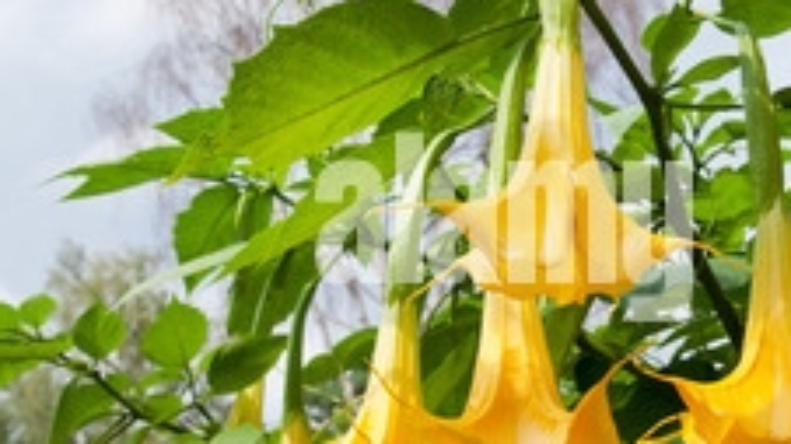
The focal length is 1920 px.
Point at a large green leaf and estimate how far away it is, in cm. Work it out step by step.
Pixel: (341, 78)
Edge pixels: (187, 155), (526, 22)
Size in the image = √((526 − 187)² + (155 − 22)²) = 364 px
True size ≈ 23.7 cm
Distance from the camera = focal length × true size / size in the image = 1920 × 23.7 / 364 = 125.0 cm
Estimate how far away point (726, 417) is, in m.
1.04
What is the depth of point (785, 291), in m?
1.10
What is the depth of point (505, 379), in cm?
107.0
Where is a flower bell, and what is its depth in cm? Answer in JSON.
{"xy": [782, 340], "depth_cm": 107.7}
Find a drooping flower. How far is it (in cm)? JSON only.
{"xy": [558, 162], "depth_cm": 105.9}
